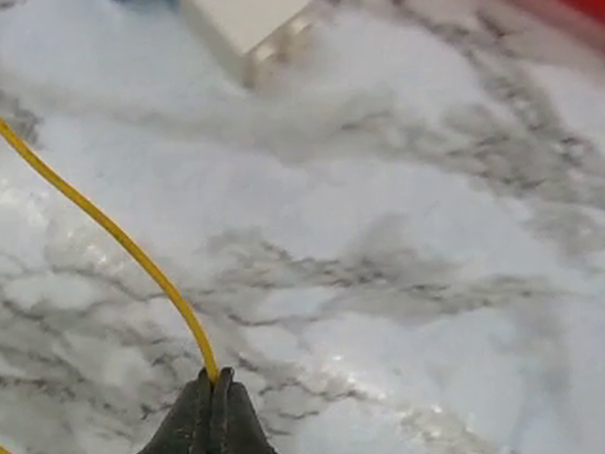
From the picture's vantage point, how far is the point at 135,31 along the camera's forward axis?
0.950 feet

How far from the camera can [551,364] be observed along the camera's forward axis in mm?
283

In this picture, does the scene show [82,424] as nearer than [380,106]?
Yes

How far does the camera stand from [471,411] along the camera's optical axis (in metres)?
0.277

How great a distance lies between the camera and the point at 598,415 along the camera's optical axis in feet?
0.923

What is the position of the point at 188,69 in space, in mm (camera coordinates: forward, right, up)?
(289, -44, 60)

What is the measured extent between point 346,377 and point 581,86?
14.6 centimetres

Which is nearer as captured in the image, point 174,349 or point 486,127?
point 174,349

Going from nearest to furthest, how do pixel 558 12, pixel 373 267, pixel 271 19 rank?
pixel 271 19
pixel 373 267
pixel 558 12

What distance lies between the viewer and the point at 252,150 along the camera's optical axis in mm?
286

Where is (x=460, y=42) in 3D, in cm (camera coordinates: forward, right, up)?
(30.1, 6.0, 7.1)

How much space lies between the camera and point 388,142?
0.956 feet

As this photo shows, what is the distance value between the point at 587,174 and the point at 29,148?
0.700 ft

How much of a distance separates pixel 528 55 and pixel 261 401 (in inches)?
6.65

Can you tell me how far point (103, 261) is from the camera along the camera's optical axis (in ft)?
0.896

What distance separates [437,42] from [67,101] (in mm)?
144

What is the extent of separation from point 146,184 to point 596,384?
0.186 m

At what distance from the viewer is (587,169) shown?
0.975 ft

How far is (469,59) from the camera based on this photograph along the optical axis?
0.300 meters

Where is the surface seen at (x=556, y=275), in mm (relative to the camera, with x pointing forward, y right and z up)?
(289, 96, -19)

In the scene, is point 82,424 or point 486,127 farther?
point 486,127

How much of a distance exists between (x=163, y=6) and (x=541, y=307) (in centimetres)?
18.4

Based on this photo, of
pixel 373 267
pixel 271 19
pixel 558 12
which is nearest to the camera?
pixel 271 19
